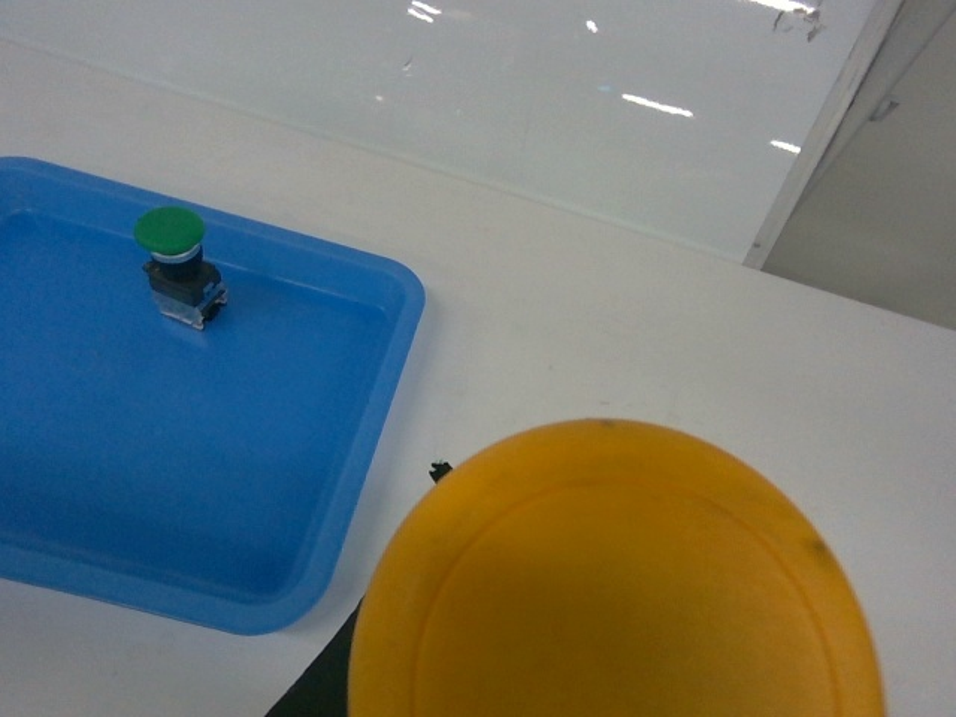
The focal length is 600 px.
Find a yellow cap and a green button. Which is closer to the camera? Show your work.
Yellow cap: at (599, 568), depth ≈ 7.1 cm
Green button: at (168, 230), depth ≈ 34.2 cm
Depths: 7.1 < 34.2
Answer: yellow cap
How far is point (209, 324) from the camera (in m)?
0.397
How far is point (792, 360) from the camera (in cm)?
50.0
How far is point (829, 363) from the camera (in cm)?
50.7
